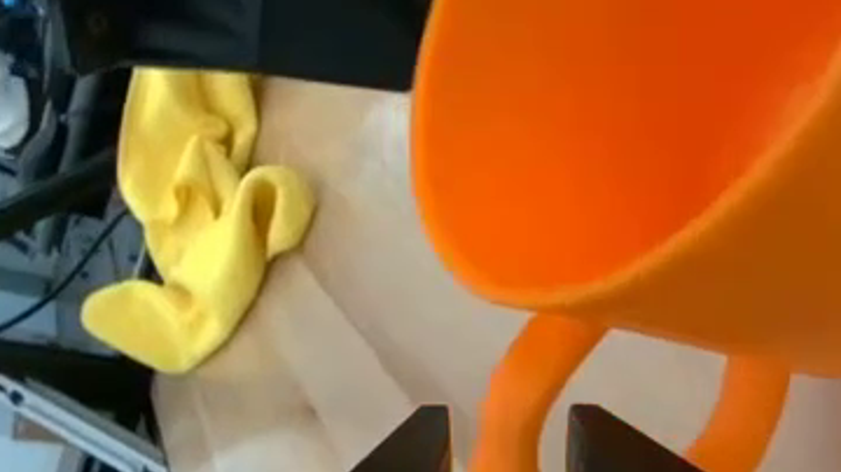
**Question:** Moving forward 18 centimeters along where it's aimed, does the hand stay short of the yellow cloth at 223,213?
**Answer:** yes

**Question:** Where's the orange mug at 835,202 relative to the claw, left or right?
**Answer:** right

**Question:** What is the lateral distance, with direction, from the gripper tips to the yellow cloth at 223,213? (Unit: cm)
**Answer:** left: 14.4 centimeters

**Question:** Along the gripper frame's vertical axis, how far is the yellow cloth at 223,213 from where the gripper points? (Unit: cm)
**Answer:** down: 5.2 centimeters

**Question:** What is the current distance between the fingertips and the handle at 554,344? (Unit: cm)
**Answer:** about 1.9 centimeters

